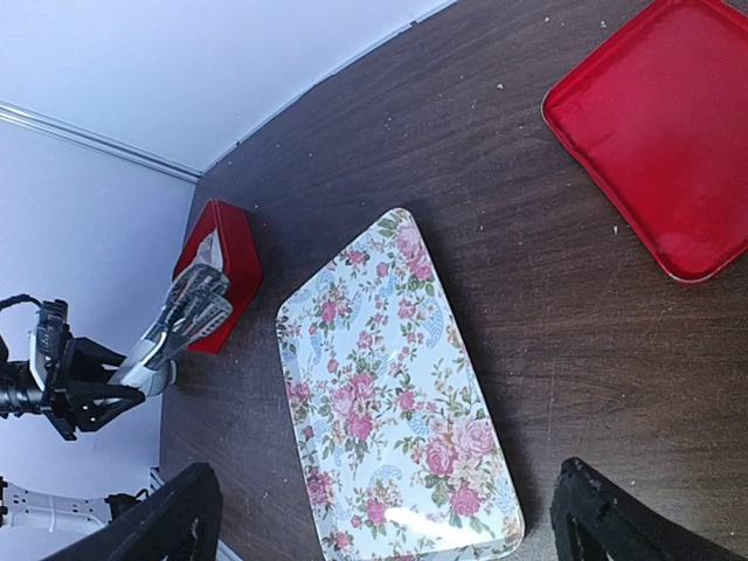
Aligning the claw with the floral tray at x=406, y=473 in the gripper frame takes 19 mm to the right and 176 mm down.
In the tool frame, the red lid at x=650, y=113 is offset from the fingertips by 188 mm to the right, 106 mm up and 183 mm forward.
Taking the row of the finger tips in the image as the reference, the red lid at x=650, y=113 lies above it.
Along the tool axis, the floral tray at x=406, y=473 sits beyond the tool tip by 144 mm.
